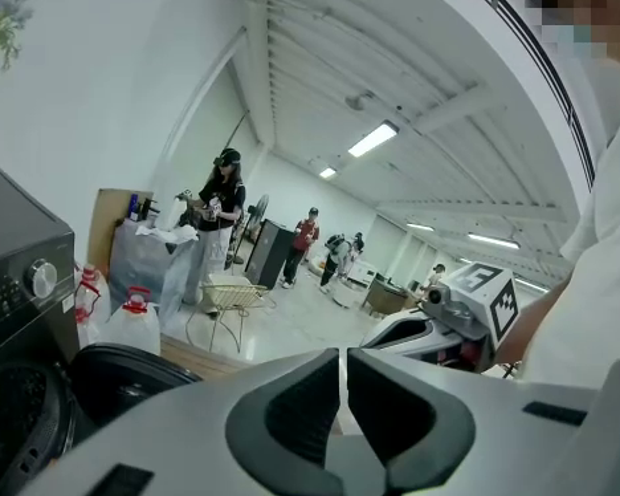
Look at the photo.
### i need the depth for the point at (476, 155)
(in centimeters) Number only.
180.6

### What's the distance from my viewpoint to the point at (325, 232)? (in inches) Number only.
195.4

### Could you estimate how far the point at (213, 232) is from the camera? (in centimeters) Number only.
190.7

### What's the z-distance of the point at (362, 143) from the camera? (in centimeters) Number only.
243.3

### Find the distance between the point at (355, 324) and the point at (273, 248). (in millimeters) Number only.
1998

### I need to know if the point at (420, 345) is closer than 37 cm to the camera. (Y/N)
Y

